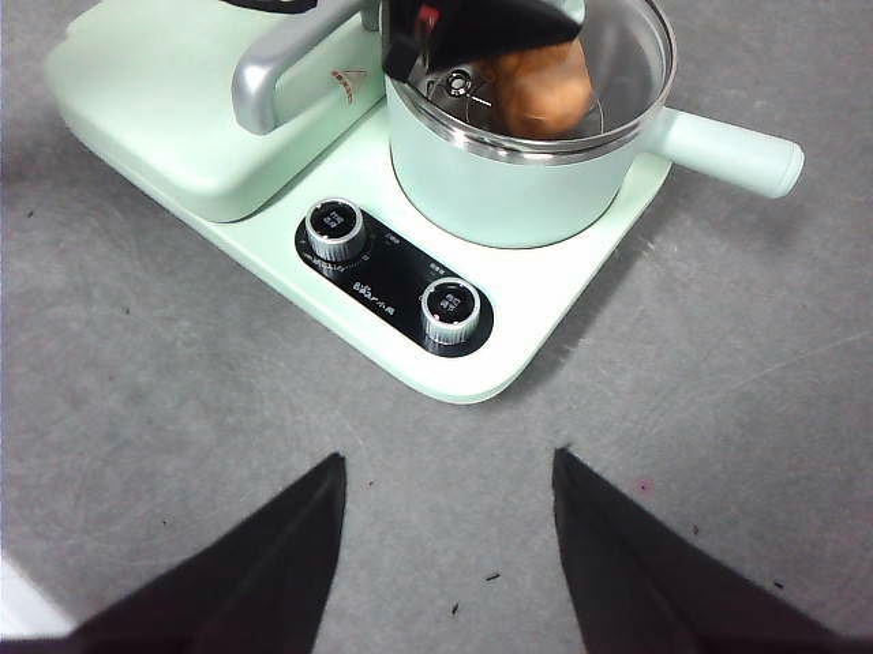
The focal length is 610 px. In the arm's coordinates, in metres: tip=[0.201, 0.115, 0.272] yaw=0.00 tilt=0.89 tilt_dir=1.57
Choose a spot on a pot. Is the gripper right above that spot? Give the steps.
Pot: pixel (495, 190)
Where the gripper would land: (443, 602)
Error right in the picture: about 0.024 m
Error up in the picture: about 0.187 m
Picture right, in the arm's axes = (cos(yaw), sin(yaw)) = (cos(0.00), sin(0.00)) = (1.000, 0.000)
Picture up, in the arm's axes = (-sin(yaw), cos(yaw)) = (0.000, 1.000)
Move = error right * picture right + error up * picture up = 0.024 * (1.000, 0.000) + 0.187 * (0.000, 1.000) = (0.024, 0.187) m
New position = tip + move = (0.201, 0.115) + (0.024, 0.187) = (0.225, 0.302) m
Length of the move = sqrt(0.024^2 + 0.187^2) = 0.189 m
Lined up (within 0.02 m)? 0.189 >= 0.02, so no
